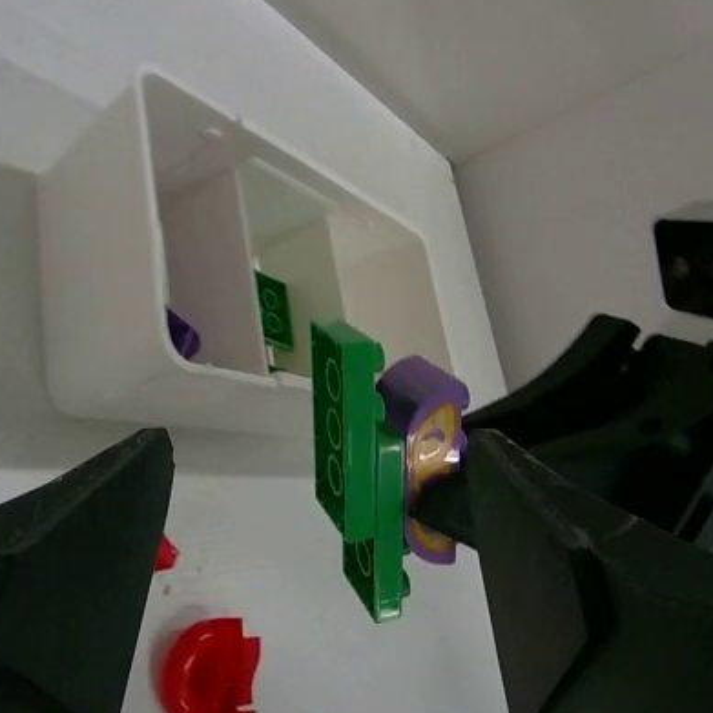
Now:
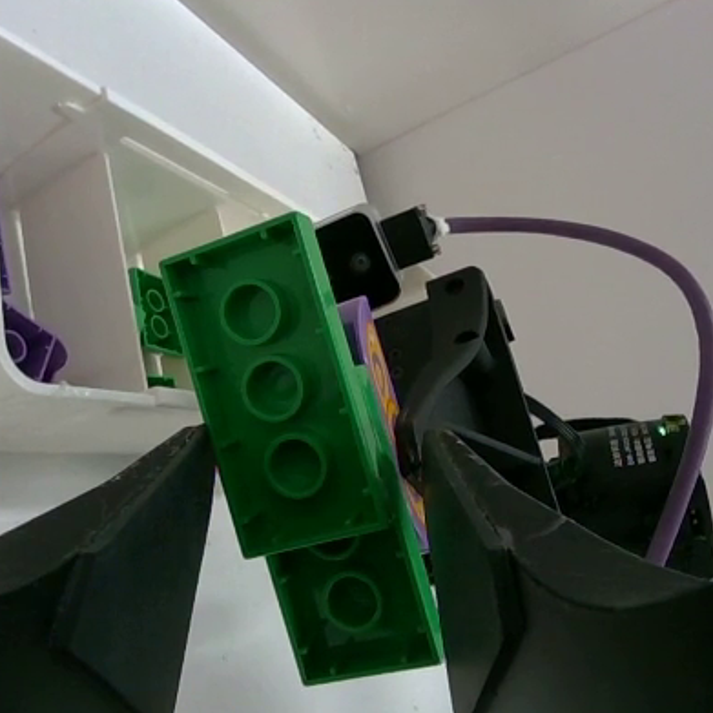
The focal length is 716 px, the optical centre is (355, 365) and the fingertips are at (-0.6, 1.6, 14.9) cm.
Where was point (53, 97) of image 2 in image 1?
[199, 125]
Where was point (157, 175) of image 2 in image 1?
[278, 189]
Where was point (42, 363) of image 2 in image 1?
[184, 348]
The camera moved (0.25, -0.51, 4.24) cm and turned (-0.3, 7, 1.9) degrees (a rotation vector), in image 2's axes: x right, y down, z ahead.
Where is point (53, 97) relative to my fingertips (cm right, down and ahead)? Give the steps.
Same point in image 1: (199, 125)
Lens distortion: small
With the camera's turn undone = (199, 125) rotated by (0.3, -7, -1.9) degrees = (96, 119)
Shift in x = 96 - 53 = 43 px
Pixels from centre = 96 - 355 = -259 px
Depth = (focal length * move right - pixels from centre * move ahead) / shift = (716 * 0.25 - (-259) * 4.24) / 43 = (179 - (-1098.16)) / 43 = 1277.16 / 43 = 29.7 cm
Right of the camera: about -12.7 cm
Down from the camera: about -11.3 cm
From the fingertips = (right, down, depth) - fingertips = (-12.7, -11.3, 29.7) - (-0.6, 1.6, 14.9) = (-12.1, -12.9, 14.8) cm
Is that point where the fingertips would close? no
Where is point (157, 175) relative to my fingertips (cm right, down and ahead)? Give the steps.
Same point in image 1: (278, 189)
Lens distortion: small
With the camera's turn undone = (278, 189) rotated by (0.3, -7, -1.9) degrees = (182, 185)
Shift in x = 182 - 157 = 25 px
Pixels from centre = 182 - 355 = -173 px
Depth = (focal length * move right - pixels from centre * move ahead) / shift = (716 * 0.25 - (-173) * 4.24) / 25 = (179 - (-733.52)) / 25 = 912.52 / 25 = 36.5 cm
Right of the camera = (x - centre x) * depth / focal length = (157 - 355) * 36.5 / 716 = -10.1 cm
Down from the camera = (y - centre y) * depth / focal length = (175 - 365) * 36.5 / 716 = -9.7 cm
From the fingertips = (right, down, depth) - fingertips = (-10.1, -9.7, 36.5) - (-0.6, 1.6, 14.9) = (-9.5, -11.3, 21.6) cm
Is that point where the fingertips would close? no
